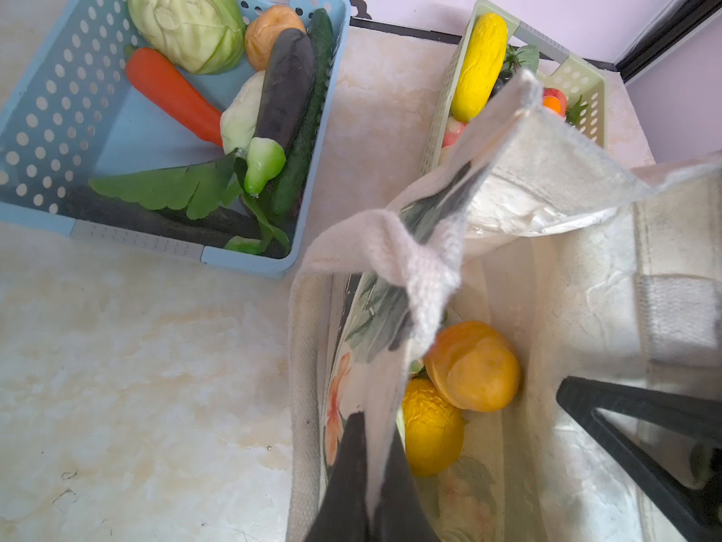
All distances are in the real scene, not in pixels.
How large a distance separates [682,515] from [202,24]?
42.8 centimetres

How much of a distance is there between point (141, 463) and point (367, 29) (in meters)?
0.52

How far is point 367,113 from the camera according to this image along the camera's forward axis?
1.251 feet

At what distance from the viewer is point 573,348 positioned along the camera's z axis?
0.533 feet

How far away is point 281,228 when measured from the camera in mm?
247

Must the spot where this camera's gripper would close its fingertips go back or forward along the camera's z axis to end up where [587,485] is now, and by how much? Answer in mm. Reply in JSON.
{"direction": "forward", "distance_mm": 56}

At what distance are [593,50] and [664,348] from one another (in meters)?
0.67

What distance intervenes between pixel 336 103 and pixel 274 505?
398 millimetres

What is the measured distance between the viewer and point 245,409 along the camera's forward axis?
0.28 metres

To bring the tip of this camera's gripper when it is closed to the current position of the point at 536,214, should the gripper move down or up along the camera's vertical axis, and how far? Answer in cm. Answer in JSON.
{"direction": "up", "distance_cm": 7.1}

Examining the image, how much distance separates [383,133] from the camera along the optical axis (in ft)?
1.25

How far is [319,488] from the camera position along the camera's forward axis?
0.417ft

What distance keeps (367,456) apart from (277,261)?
17.2 centimetres

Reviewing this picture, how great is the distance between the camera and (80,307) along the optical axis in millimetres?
260

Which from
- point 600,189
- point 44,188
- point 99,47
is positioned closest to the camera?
point 600,189

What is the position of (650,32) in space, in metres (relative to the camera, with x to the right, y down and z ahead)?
(0.542, -0.418, 0.535)

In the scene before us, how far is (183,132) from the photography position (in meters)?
0.31

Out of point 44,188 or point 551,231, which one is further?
point 44,188

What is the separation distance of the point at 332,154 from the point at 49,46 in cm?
23.9

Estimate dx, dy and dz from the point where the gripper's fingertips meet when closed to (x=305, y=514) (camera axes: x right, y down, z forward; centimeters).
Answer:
(-2.4, 4.6, 3.3)

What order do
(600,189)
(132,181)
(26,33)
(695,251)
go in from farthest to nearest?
(26,33), (132,181), (695,251), (600,189)

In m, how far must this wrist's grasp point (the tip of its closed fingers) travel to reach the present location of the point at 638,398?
0.12

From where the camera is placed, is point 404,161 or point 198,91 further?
point 404,161

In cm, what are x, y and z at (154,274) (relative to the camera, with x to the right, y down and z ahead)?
(-18.8, 0.2, 27.9)

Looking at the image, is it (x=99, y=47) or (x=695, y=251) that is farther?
(x=99, y=47)

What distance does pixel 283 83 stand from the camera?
24.3cm

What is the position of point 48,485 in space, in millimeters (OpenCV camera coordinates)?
(-228, 146, 232)
